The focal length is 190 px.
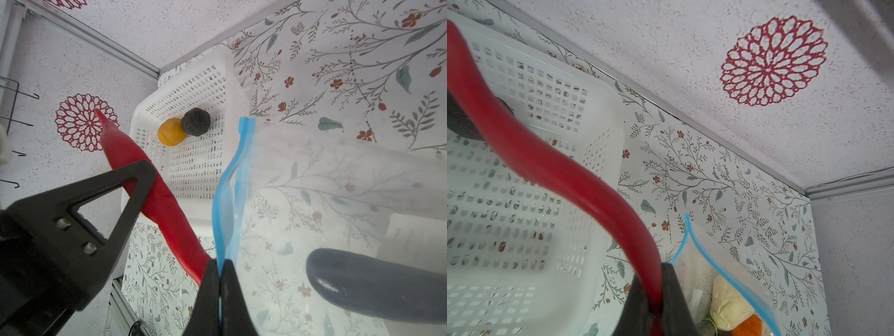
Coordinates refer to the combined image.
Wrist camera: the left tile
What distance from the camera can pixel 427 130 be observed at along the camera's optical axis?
19.6 cm

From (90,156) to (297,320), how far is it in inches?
26.42

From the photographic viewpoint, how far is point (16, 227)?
3.80 inches

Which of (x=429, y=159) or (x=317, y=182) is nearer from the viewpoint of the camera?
(x=429, y=159)

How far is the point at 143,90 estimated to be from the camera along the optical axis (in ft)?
2.316

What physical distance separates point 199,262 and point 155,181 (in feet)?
0.215

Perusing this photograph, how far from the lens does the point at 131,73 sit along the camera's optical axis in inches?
26.39

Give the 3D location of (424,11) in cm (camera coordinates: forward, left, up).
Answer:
(21.0, -22.7, 16.6)

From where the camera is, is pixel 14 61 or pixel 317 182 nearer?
pixel 317 182

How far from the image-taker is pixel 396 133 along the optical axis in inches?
8.37

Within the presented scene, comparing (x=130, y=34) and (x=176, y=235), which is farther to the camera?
(x=130, y=34)

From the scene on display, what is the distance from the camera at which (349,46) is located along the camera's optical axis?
0.256 meters

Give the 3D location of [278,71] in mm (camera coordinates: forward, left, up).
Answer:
(328, -97, 161)

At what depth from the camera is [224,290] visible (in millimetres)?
74

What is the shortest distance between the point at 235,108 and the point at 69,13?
60.4 centimetres

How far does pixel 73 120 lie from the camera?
562mm

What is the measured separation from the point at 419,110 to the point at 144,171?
0.285 m

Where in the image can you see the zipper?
(232, 175)
